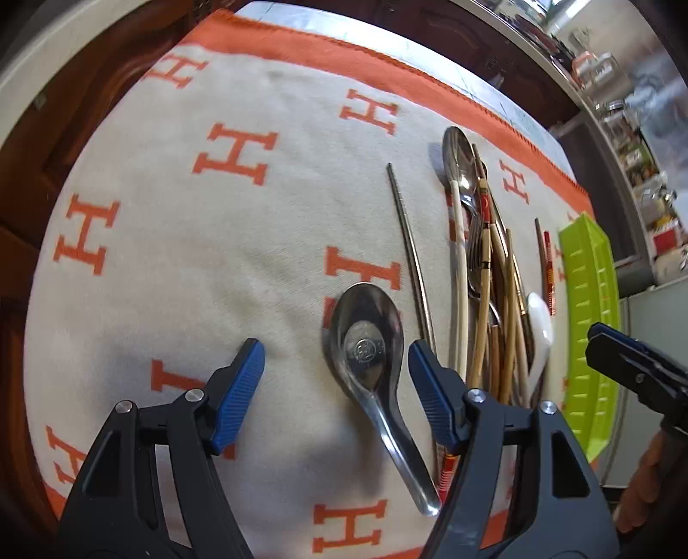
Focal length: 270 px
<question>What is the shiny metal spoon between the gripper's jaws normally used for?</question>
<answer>It is normally used for eating soup or other food.</answer>
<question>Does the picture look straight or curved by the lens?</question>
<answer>Curved, with wide-angle distortion.</answer>
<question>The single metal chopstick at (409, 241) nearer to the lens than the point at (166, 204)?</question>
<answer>No</answer>
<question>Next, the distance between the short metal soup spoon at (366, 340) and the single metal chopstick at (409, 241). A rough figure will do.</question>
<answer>It's about 65 mm.</answer>
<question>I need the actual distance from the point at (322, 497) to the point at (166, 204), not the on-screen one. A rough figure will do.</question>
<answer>They're about 176 mm apart.</answer>
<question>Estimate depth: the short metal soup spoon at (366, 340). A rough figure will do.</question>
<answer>Approximately 123 mm.</answer>
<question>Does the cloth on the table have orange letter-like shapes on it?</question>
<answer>Yes, it has orange H shapes on it.</answer>
